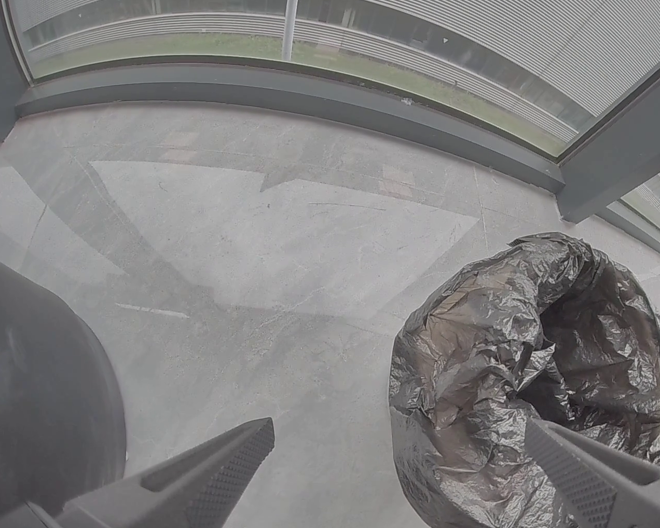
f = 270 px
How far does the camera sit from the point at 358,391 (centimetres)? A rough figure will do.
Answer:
31
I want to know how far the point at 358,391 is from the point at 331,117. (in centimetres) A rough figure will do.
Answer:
46
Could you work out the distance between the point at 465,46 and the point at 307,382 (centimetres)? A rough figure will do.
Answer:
64
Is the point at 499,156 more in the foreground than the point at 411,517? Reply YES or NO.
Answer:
NO
